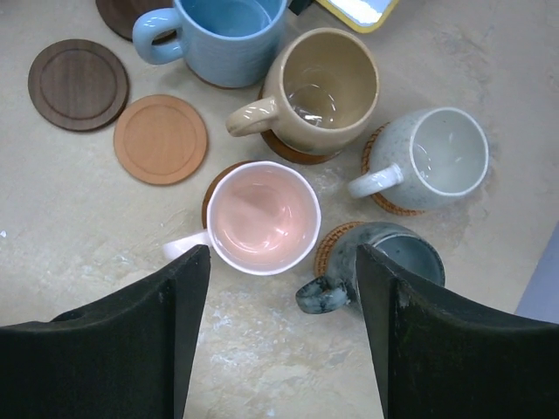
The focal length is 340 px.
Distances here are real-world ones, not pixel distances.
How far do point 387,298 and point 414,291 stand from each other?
15 millimetres

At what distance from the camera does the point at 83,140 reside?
33.3 cm

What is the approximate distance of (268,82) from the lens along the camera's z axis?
291 mm

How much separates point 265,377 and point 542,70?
1.615 feet

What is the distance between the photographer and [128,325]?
74mm

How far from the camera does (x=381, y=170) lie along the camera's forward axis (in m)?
0.321

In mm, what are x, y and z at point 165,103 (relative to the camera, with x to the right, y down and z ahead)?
(-119, -110, 340)

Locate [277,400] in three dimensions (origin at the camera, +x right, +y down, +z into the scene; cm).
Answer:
(-0.9, 19.7, 36.1)

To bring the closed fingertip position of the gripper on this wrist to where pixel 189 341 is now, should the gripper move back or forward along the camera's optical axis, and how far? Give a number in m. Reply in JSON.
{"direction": "back", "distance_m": 0.029}

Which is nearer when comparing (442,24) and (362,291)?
(362,291)

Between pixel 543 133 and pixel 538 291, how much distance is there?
7.66 inches

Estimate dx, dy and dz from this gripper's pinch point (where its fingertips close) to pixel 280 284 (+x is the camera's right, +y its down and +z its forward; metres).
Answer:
(-0.004, 0.058, 0.213)

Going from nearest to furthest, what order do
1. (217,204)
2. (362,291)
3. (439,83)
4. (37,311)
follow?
(362,291) < (217,204) < (37,311) < (439,83)

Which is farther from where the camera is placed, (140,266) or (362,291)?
(140,266)

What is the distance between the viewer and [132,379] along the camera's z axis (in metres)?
0.075

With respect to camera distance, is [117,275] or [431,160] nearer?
[117,275]

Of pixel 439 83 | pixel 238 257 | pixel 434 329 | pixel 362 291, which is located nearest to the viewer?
pixel 434 329

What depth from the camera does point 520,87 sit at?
41.4cm

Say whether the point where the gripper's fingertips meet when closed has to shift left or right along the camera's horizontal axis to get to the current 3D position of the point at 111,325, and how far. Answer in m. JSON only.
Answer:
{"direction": "left", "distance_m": 0.033}

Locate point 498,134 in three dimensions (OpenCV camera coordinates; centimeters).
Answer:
(25.6, -9.5, 40.9)

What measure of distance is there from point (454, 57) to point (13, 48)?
0.466 m

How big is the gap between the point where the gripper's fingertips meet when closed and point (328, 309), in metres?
0.152

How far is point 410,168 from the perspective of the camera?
289mm

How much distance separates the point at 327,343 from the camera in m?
0.371

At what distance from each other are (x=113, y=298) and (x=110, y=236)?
278mm

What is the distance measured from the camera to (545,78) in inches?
16.55

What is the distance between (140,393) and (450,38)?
1.527 ft
